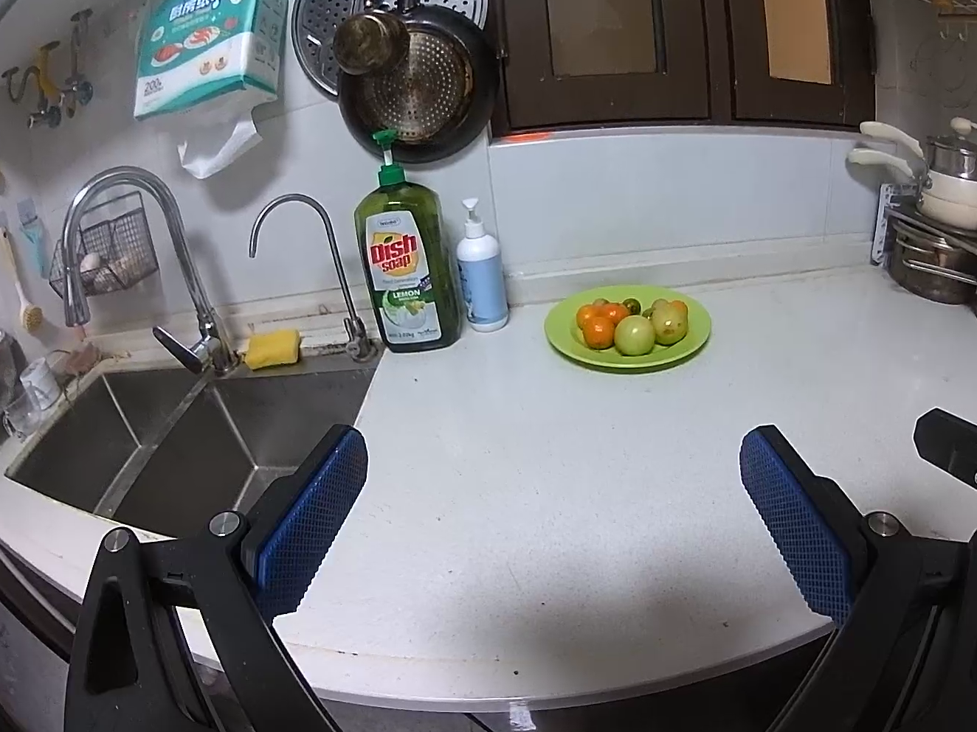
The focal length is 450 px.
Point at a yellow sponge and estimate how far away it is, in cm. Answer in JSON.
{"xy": [269, 349], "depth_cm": 61.5}
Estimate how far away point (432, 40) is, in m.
0.508
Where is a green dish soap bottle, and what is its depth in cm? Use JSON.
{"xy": [396, 220], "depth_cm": 52.5}
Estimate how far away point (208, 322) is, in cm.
58.0
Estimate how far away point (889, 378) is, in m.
0.442
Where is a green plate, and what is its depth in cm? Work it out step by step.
Location: (560, 329)
Edge pixels: (544, 328), (710, 328)
Size in the image = 710 - 544 = 166 px
Real size ~ 22.1 cm
Depth = focal length * real size / size in the image = 450 * 22.1 / 166 = 59.9 cm
